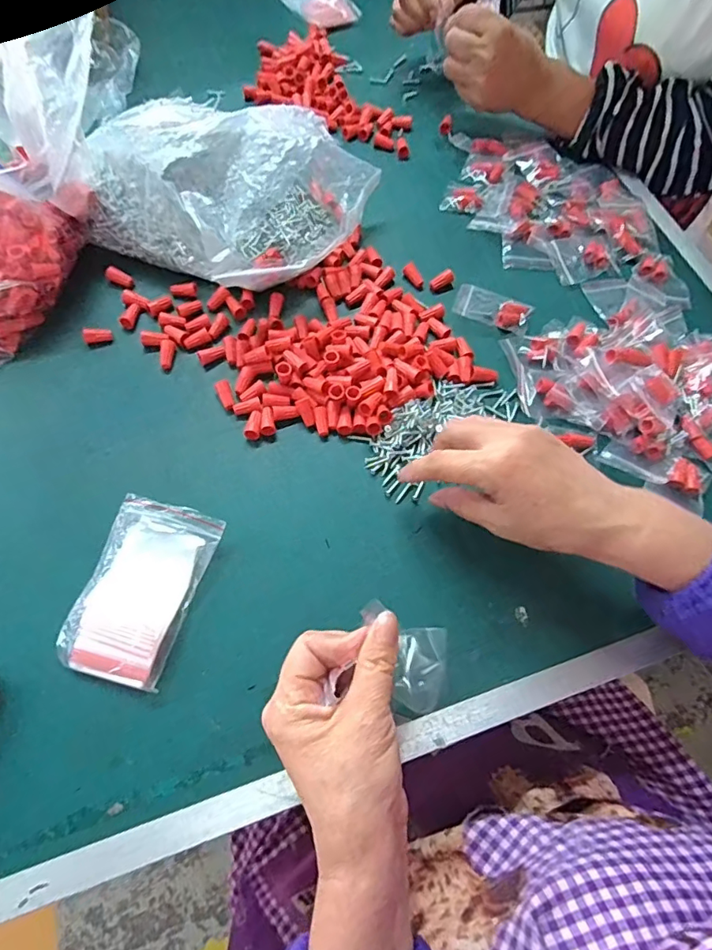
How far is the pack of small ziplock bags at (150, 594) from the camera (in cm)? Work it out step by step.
Edge pixels: (174, 505), (97, 679)
Physical size ≈ 12.6 cm
Size in the image = √((174 - 97)² + (679 - 505)²) = 190 px
Focal length ≈ 510 px
Distance from the camera = focal length × physical size / size in the image = 510 × 12.6 / 190 = 33.8 cm
